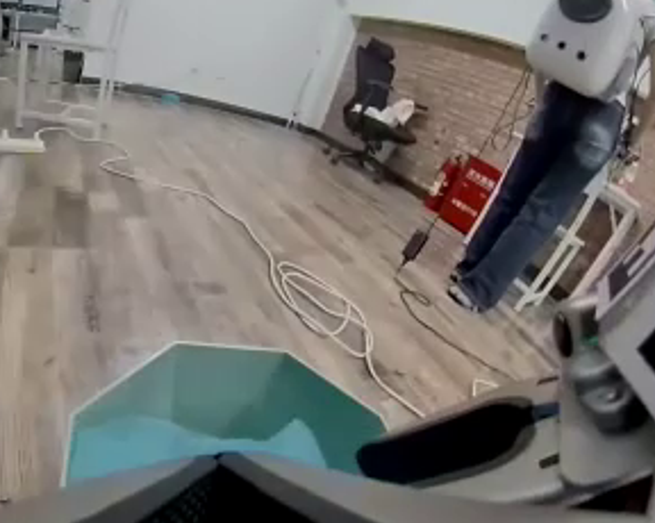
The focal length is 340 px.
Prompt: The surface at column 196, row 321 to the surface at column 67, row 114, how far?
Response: About 1.43m, straight-line.

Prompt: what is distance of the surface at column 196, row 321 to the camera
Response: About 0.64m from the camera.

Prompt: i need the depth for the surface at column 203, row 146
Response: Somewhere near 1.79m.

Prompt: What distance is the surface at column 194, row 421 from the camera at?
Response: It's about 0.25m away.

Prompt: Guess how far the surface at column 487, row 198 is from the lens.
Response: Close to 2.51m.

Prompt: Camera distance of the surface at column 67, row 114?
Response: Around 1.28m.

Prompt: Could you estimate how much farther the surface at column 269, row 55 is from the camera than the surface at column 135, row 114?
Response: Roughly 1.30m.

